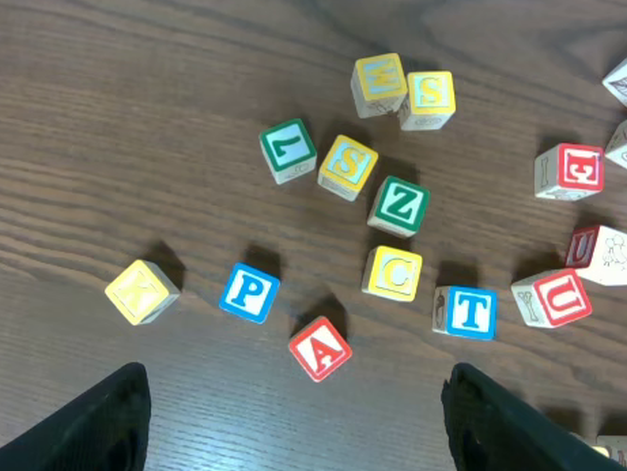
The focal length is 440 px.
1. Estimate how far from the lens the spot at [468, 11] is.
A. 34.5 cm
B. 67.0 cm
A
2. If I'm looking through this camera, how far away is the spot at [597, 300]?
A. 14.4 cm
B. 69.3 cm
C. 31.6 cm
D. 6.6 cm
C
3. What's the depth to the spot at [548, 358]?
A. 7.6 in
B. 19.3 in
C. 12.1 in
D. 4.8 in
C
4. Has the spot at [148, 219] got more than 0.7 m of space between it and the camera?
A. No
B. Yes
A
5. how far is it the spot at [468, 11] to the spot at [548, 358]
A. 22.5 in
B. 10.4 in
B
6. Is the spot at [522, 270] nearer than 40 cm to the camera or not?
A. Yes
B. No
A
